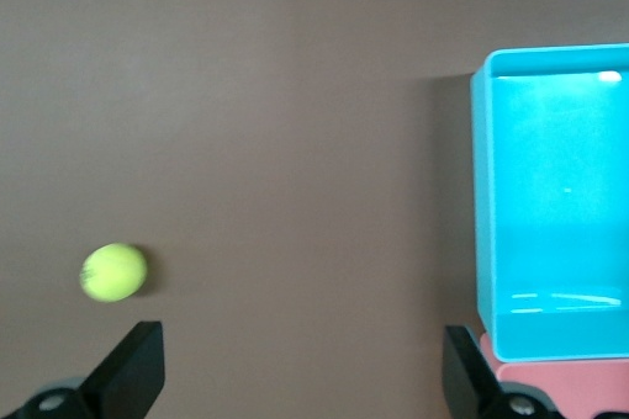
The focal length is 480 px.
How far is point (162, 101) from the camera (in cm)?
58.7
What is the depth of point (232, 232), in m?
0.59
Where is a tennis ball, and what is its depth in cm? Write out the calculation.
Location: (115, 270)
Endpoints: (82, 272), (146, 272)
Span in the image = 146 − 82 = 64 px
True span ≈ 7.1 cm
Distance from the camera = focal length × true span ÷ span in the image = 480 × 7.1 ÷ 64 = 53.2 cm
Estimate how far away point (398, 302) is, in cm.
59.1
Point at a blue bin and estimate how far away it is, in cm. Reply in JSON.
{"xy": [602, 154], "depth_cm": 57.3}
